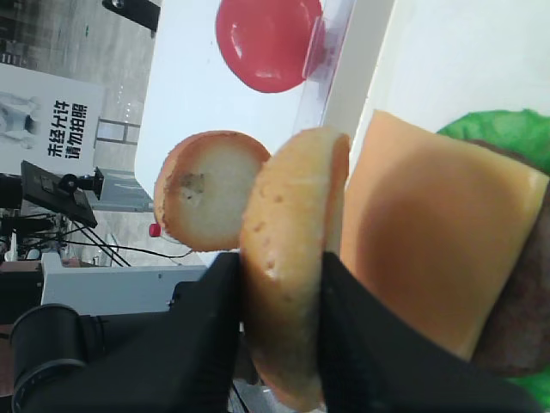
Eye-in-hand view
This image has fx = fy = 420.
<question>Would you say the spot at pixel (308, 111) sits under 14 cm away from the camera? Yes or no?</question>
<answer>no</answer>
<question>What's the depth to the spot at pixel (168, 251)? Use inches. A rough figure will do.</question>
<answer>Around 104 in.</answer>
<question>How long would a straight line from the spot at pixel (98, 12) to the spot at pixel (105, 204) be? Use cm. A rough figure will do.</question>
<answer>I get 436 cm.</answer>
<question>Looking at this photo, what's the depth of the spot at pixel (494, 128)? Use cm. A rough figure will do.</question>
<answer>Roughly 18 cm.</answer>
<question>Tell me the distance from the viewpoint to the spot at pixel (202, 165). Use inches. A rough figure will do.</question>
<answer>About 12 in.</answer>
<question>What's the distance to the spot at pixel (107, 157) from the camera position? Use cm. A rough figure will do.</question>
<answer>Roughly 365 cm.</answer>
